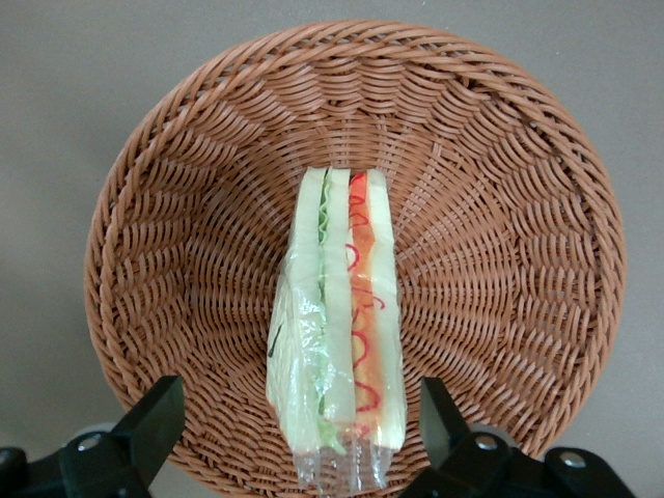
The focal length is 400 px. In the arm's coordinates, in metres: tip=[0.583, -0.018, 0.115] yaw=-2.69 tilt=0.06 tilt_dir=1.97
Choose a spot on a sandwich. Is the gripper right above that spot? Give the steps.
Sandwich: pixel (337, 333)
Where the gripper would land: (304, 383)
Gap right in the picture: about 0.014 m
Gap up in the picture: about 0.018 m
Picture right, in the arm's axes = (cos(yaw), sin(yaw)) = (cos(-2.69), sin(-2.69)) = (-0.900, -0.436)
Picture up, in the arm's axes = (-sin(yaw), cos(yaw)) = (0.436, -0.900)
Move = gap right * picture right + gap up * picture up = 0.014 * (-0.900, -0.436) + 0.018 * (0.436, -0.900) = (-0.005, -0.022) m
New position = tip + move = (0.583, -0.018) + (-0.005, -0.022) = (0.578, -0.040) m
Distance to move = sqrt((-0.005)^2 + (-0.022)^2) = 0.023 m
Lined up (within 0.02 m)? 0.023 >= 0.02, so no
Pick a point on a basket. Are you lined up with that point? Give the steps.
Basket: pixel (187, 206)
Where the gripper would land: (304, 383)
Gap right in the picture: about -0.075 m
Gap up in the picture: about 0.062 m
Picture right, in the arm's axes = (cos(yaw), sin(yaw)) = (cos(-2.69), sin(-2.69)) = (-0.900, -0.436)
Picture up, in the arm's axes = (-sin(yaw), cos(yaw)) = (0.436, -0.900)
Move = gap right * picture right + gap up * picture up = -0.075 * (-0.900, -0.436) + 0.062 * (0.436, -0.900) = (0.095, -0.023) m
New position = tip + move = (0.583, -0.018) + (0.095, -0.023) = (0.678, -0.041) m
Distance to move = sqrt(0.095^2 + (-0.023)^2) = 0.098 m
Lined up (within 0.02 m)? 0.098 >= 0.02, so no
